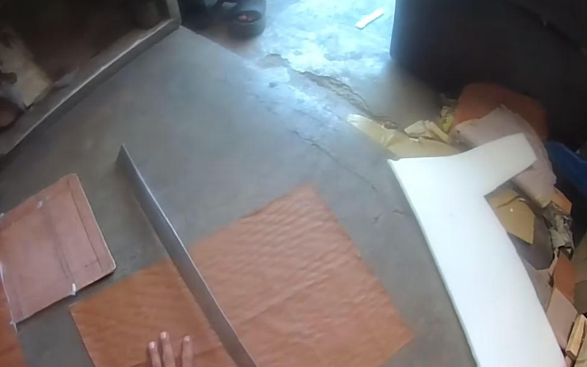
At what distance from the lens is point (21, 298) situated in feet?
1.749

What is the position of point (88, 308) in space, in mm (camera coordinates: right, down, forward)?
(-359, 227, 571)

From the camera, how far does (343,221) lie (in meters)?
0.701

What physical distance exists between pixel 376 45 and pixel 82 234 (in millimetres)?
1039

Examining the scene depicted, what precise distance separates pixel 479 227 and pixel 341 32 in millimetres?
780

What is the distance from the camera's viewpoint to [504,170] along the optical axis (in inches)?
31.82

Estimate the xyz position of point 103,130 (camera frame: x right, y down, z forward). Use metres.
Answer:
(-0.414, -0.121, 0.742)

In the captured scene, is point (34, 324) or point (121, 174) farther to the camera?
point (121, 174)

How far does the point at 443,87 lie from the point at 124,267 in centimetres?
95.7

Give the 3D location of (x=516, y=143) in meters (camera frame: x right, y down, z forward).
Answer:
(0.587, -0.105, 0.850)

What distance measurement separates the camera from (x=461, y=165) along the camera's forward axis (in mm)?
802

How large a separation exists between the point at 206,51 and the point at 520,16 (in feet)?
2.610

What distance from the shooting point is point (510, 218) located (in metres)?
0.762

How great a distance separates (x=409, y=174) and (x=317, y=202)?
210 mm

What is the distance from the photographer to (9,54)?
672mm

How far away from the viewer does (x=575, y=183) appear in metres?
0.834

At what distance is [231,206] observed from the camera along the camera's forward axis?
2.289 feet

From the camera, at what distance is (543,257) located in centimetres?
73.0

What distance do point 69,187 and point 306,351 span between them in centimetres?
56.2
